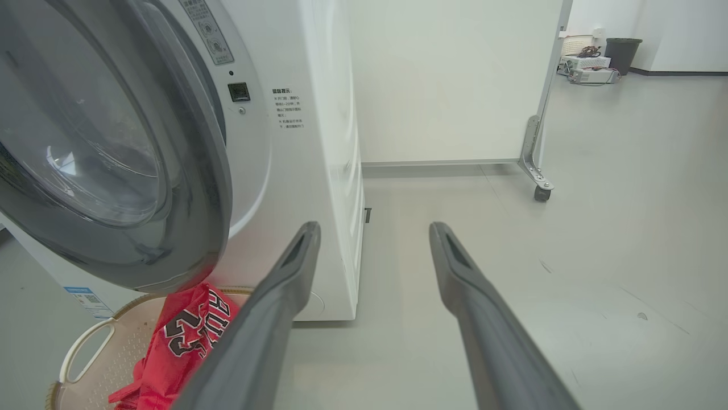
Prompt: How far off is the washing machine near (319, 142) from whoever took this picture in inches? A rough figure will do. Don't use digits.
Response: thirteen inches

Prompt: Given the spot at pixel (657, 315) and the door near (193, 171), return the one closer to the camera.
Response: the door near (193, 171)

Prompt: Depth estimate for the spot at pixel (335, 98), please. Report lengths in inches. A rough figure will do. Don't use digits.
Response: sixteen inches

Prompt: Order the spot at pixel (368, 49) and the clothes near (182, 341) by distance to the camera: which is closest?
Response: the clothes near (182, 341)

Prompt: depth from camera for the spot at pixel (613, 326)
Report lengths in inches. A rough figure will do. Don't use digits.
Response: twenty-one inches

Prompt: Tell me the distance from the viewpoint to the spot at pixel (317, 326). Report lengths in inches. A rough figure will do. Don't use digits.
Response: twenty-two inches

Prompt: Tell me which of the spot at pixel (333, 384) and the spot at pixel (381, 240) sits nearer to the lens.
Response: the spot at pixel (333, 384)

